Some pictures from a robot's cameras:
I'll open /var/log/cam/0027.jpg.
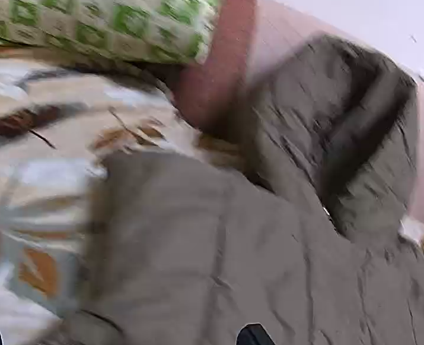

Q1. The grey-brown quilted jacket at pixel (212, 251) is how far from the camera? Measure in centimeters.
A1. around 22.1 centimeters

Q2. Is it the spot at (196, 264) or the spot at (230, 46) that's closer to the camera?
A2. the spot at (196, 264)

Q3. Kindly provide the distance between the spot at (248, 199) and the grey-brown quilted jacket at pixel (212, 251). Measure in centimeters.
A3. around 7.2 centimeters

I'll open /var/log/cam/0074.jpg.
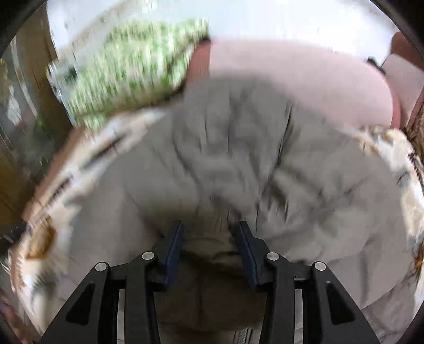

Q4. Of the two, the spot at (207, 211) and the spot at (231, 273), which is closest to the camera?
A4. the spot at (231, 273)

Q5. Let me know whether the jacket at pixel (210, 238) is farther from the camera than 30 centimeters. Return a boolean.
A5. false

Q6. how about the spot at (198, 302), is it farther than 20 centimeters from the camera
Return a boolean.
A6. false

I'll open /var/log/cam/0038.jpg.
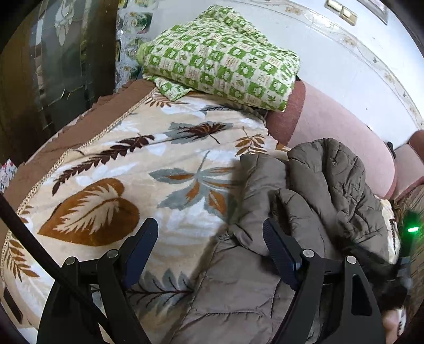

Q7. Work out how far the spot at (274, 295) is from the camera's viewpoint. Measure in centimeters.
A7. around 15.4 centimeters

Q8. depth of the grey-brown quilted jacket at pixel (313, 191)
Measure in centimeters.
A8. around 21.6 centimeters

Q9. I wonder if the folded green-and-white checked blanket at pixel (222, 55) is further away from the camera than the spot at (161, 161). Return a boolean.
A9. true

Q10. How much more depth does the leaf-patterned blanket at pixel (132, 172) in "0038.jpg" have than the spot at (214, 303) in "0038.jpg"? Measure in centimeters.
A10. around 12.3 centimeters

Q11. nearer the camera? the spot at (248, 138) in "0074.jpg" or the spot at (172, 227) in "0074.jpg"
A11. the spot at (172, 227) in "0074.jpg"

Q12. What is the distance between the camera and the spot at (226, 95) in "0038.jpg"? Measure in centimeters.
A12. around 43.8 centimeters

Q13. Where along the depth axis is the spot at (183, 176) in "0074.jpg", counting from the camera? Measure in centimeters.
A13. around 14.3 centimeters

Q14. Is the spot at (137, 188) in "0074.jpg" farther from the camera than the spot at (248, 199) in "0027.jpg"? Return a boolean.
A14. false

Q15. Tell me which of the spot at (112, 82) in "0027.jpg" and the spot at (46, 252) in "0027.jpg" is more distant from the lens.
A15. the spot at (112, 82) in "0027.jpg"

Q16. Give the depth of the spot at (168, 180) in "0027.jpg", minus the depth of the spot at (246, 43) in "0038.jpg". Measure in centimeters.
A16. -9.4 centimeters

